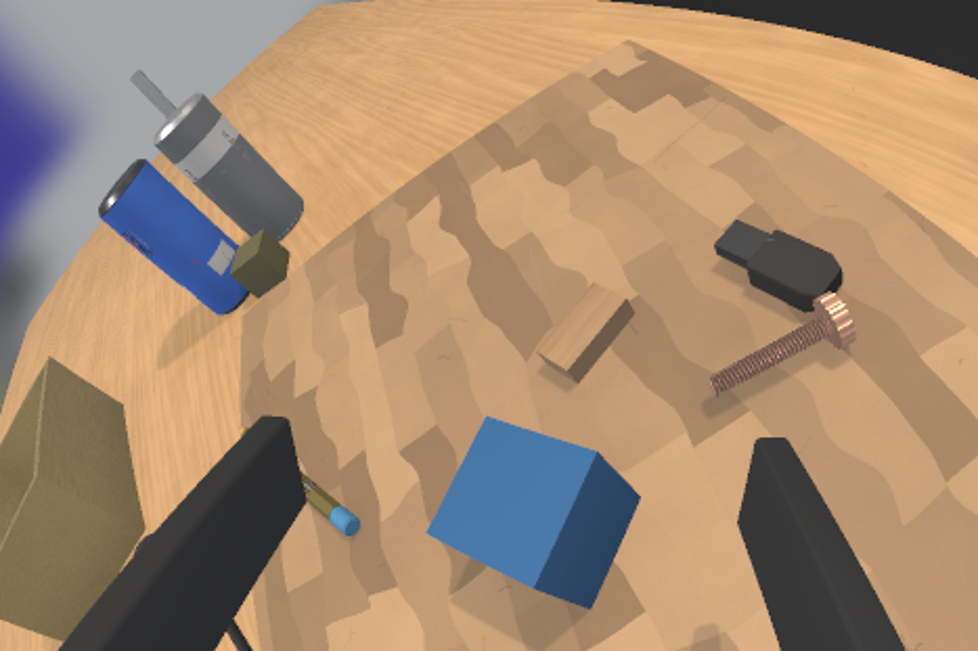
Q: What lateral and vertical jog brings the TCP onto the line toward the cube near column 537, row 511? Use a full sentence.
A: Move 0.0 in to the right and 1.4 in down to align with the cube near column 537, row 511.
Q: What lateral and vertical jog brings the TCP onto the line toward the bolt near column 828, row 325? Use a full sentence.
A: Move 3.7 in to the right and 0.2 in up to align with the bolt near column 828, row 325.
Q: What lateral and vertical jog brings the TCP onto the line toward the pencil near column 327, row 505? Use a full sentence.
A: Move 3.8 in to the left and 3.4 in down to align with the pencil near column 327, row 505.
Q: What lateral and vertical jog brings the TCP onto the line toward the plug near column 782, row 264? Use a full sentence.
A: Move 3.4 in to the right and 0.7 in up to align with the plug near column 782, row 264.
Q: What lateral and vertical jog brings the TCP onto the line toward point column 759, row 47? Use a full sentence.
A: Move 4.7 in to the right and 4.8 in up to align with point column 759, row 47.
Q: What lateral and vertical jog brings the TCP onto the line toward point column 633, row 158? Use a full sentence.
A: Move 1.6 in to the right and 2.0 in up to align with point column 633, row 158.
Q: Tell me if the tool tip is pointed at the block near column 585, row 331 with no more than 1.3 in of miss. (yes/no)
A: yes
